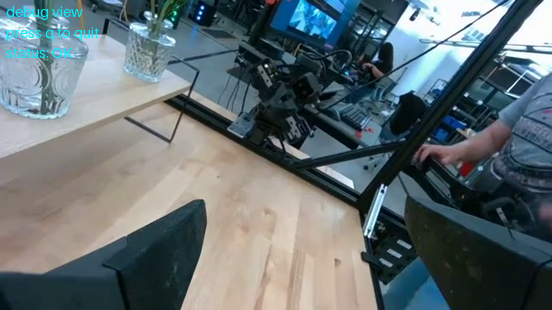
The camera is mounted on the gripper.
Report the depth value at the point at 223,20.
4.73 meters

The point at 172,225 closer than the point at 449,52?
Yes

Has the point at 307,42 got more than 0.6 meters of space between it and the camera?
Yes

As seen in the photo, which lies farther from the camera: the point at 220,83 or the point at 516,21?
The point at 220,83

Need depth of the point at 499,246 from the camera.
0.07 meters

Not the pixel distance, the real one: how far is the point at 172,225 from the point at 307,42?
1.55 meters

